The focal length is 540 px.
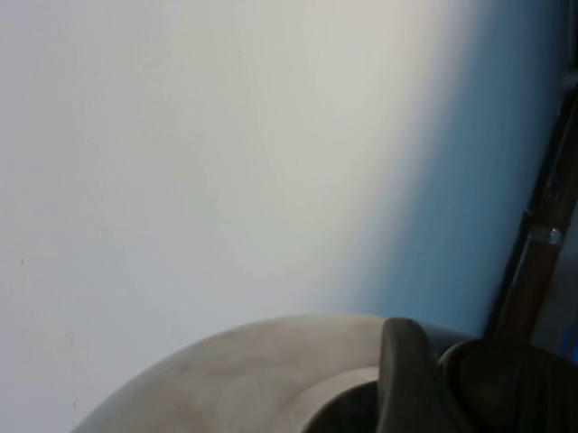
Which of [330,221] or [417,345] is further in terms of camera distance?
[330,221]

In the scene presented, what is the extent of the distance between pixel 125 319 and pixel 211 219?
0.365 ft

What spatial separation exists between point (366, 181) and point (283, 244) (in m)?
0.12

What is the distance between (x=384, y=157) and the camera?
0.59 m

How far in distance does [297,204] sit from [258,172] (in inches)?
2.32

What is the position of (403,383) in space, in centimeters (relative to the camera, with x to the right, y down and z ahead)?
(1.8, 2.5, 8.5)

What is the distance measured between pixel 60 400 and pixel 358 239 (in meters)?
0.33

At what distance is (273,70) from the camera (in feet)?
1.57

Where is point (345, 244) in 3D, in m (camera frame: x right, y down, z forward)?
(0.065, 0.022, 0.589)

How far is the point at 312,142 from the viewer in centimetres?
52.7

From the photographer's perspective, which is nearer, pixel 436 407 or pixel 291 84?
pixel 436 407

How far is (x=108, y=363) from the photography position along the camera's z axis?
18.14 inches

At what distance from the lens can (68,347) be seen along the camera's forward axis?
0.44 meters

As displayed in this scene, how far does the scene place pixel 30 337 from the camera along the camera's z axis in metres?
0.42

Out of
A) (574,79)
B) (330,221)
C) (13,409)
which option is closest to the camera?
(13,409)

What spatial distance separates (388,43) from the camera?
0.56 meters

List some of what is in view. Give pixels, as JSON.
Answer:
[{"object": "lid", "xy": [235, 379]}, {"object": "knob", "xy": [515, 388]}]

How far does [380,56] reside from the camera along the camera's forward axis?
0.55 meters
